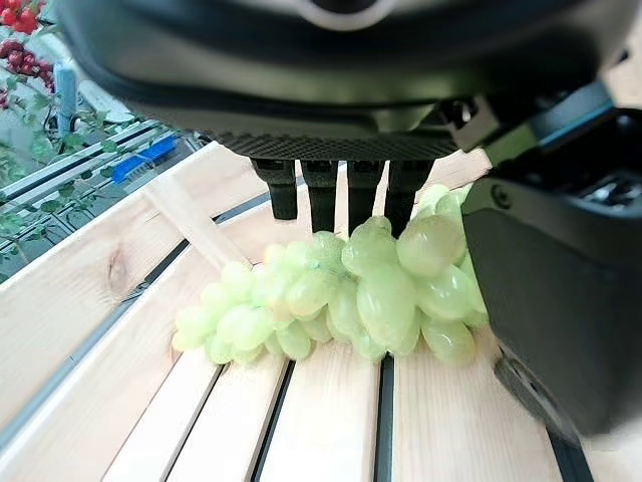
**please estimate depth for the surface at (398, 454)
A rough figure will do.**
around 5 inches

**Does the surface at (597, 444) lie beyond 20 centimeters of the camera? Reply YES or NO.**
NO

